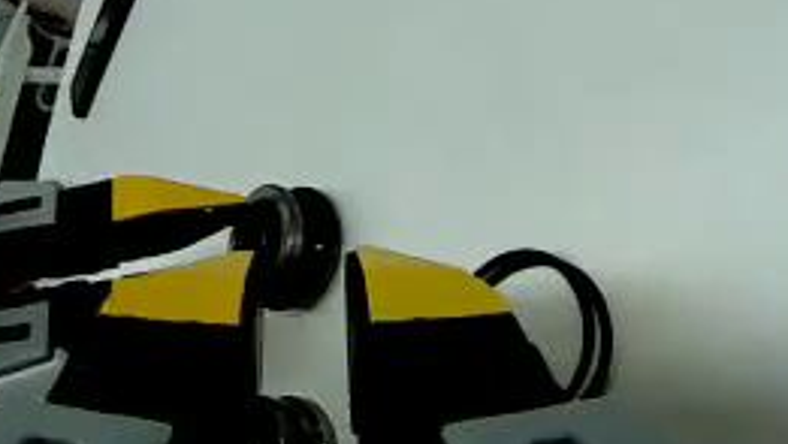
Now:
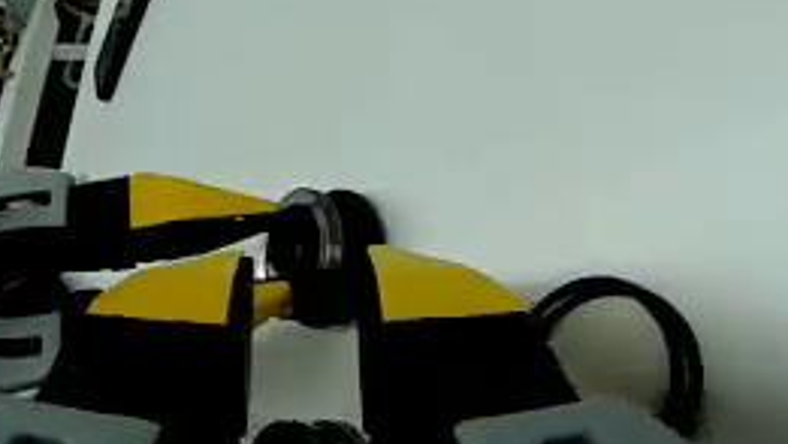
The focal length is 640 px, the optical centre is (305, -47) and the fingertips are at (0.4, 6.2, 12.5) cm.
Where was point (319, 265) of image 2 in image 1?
[281, 253]
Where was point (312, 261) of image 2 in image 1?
[275, 249]
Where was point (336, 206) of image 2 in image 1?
[298, 201]
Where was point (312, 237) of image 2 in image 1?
[275, 228]
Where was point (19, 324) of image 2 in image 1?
[10, 314]
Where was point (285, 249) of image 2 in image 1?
[250, 239]
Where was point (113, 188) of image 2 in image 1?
[97, 190]
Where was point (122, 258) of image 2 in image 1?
[107, 245]
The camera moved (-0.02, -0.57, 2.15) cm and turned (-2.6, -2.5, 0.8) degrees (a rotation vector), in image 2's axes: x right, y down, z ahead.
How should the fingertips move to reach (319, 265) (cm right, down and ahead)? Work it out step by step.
Same point in image 1: (281, 253)
Lens distortion: too large to triangulate
Depth ≈ 16.4 cm
Right of the camera ≈ 0.4 cm
Down from the camera ≈ 8.8 cm
Offset = (right, down, depth) - fingertips = (0.4, 8.8, 16.4) - (0.4, 6.2, 12.5) = (0.0, 2.6, 3.9) cm
Between the fingers? no
